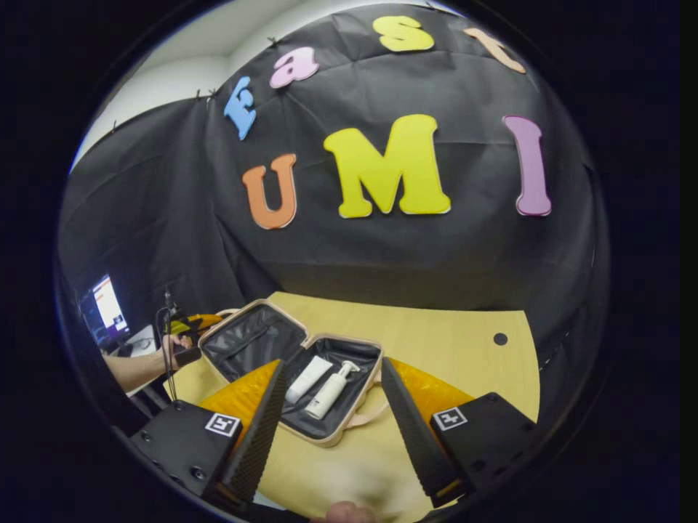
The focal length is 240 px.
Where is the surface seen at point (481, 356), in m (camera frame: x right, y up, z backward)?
(0.388, -0.290, -0.557)

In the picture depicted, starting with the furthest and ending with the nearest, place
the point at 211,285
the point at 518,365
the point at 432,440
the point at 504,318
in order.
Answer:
1. the point at 211,285
2. the point at 504,318
3. the point at 518,365
4. the point at 432,440

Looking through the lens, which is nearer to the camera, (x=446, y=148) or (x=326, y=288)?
(x=446, y=148)

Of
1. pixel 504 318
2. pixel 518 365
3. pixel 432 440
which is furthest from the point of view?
pixel 504 318

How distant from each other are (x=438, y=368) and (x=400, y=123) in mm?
800

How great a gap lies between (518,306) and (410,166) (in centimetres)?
63.3

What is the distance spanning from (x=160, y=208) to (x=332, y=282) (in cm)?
86.5

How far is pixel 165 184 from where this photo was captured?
782mm

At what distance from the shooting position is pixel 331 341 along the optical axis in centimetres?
64.6

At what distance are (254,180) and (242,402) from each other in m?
0.908

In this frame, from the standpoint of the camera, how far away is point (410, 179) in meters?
0.673

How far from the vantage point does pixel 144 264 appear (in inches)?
33.18

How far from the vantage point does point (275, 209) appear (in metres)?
0.853

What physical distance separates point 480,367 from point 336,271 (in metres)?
0.621

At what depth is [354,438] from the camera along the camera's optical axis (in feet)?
1.265

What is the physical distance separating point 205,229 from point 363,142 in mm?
738

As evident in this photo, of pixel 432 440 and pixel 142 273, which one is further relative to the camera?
pixel 142 273

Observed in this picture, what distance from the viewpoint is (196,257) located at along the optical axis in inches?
35.26

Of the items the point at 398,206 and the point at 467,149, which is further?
the point at 398,206

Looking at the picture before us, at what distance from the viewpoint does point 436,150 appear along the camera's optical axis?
1.967 ft

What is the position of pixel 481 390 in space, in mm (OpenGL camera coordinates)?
(344, -347, -445)

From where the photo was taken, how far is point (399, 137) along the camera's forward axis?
62.6 cm

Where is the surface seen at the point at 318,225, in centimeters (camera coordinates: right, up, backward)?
(-10.8, 15.0, -85.3)
